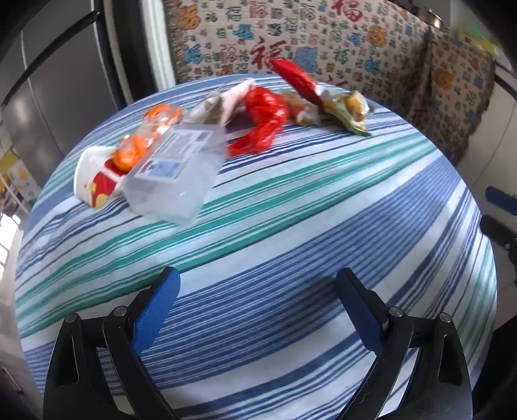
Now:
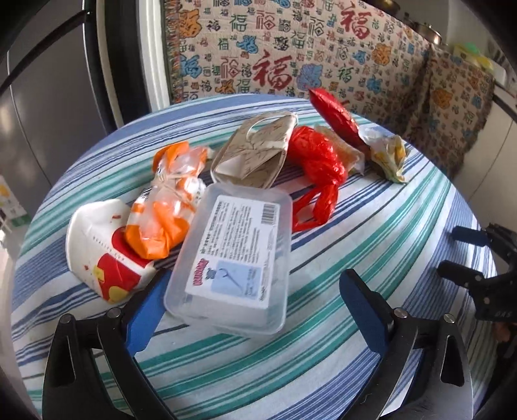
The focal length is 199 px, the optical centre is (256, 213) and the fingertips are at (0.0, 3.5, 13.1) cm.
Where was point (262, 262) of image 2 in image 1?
[184, 160]
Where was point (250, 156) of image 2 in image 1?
[205, 105]
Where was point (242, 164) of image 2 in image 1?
[201, 114]
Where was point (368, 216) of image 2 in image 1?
[311, 153]
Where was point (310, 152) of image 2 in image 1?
[253, 101]
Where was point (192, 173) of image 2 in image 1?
[166, 122]
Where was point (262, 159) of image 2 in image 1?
[211, 105]
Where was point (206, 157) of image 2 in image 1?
[181, 114]
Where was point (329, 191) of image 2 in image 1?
[264, 126]
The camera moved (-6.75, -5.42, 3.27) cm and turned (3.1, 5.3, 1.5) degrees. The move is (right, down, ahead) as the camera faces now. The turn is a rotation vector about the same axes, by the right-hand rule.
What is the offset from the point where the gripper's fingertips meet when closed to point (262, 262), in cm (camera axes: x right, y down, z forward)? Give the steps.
In image 1: (184, 160)
Lens distortion: small
With the camera's turn undone = (184, 160) rotated by (-3.1, -5.3, -1.5) degrees = (162, 172)
Shift in x = 162 - 262 = -100 px
Pixels from centre = 162 - 256 = -94 px
Depth = (focal length * move right - pixels from centre * move ahead) / shift = (199 * (-6.75) - (-94) * 3.27) / (-100) = (-1343.25 - (-307.38)) / (-100) = -1035.87 / (-100) = 10.4 cm
Right of the camera = (x - centre x) * depth / focal length = (262 - 256) * 10.4 / 199 = 0.3 cm
Down from the camera = (y - centre y) * depth / focal length = (262 - 213) * 10.4 / 199 = 2.6 cm
From the fingertips = (right, down, depth) - fingertips = (0.3, 2.6, 10.4) - (0.0, 3.5, 13.1) = (0.3, -0.9, -2.7) cm
Between the fingers? maybe
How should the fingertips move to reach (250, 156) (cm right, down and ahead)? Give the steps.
In image 1: (205, 105)
Lens distortion: too large to triangulate
Estimated depth ~ 14.7 cm
Right of the camera = (x - centre x) * depth / focal length = (250 - 256) * 14.7 / 199 = -0.4 cm
Down from the camera = (y - centre y) * depth / focal length = (156 - 213) * 14.7 / 199 = -4.2 cm
From the fingertips = (right, down, depth) - fingertips = (-0.4, -4.2, 14.7) - (0.0, 3.5, 13.1) = (-0.4, -7.7, 1.6) cm
Between the fingers? no
